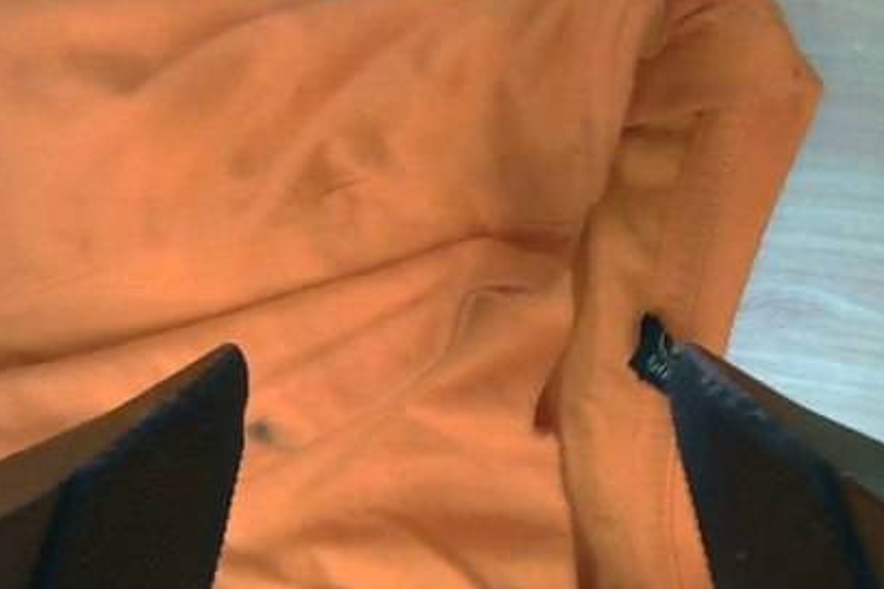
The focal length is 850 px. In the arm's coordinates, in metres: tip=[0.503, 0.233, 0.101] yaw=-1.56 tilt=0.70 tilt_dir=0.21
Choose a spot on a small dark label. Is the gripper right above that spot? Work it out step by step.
Small dark label: at (652, 361)
Where the gripper would land: (500, 298)
Gap right in the picture ≈ 0.037 m
Gap up in the picture ≈ -0.017 m
Picture right, in the arm's axes = (cos(yaw), sin(yaw)) = (cos(-1.56), sin(-1.56)) = (0.011, -1.000)
Picture up, in the arm's axes = (-sin(yaw), cos(yaw)) = (1.000, 0.011)
Move = gap right · picture right + gap up · picture up = 0.037 · (0.011, -1.000) + (-0.017) · (1.000, 0.011) = (-0.017, -0.037) m
Target = tip + move = (0.503, 0.233) + (-0.017, -0.037) = (0.486, 0.196) m
Length of the move = √((-0.017)² + (-0.037)²) = 0.041 m
Lined up (within 0.02 m)? 0.041 ≥ 0.02, so no
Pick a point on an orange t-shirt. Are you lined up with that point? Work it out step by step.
Orange t-shirt: at (68, 181)
Where the gripper would land: (500, 298)
Gap right in the picture ≈ -0.117 m
Gap up in the picture ≈ 0.027 m
Picture right, in the arm's axes = (cos(yaw), sin(yaw)) = (cos(-1.56), sin(-1.56)) = (0.011, -1.000)
Picture up, in the arm's axes = (-sin(yaw), cos(yaw)) = (1.000, 0.011)
Move = gap right · picture right + gap up · picture up = -0.117 · (0.011, -1.000) + 0.027 · (1.000, 0.011) = (0.026, 0.117) m
Target = tip + move = (0.503, 0.233) + (0.026, 0.117) = (0.529, 0.350) m
Length of the move = √(0.026² + 0.117²) = 0.120 m
Lined up (within 0.02 m)? 0.120 ≥ 0.02, so no
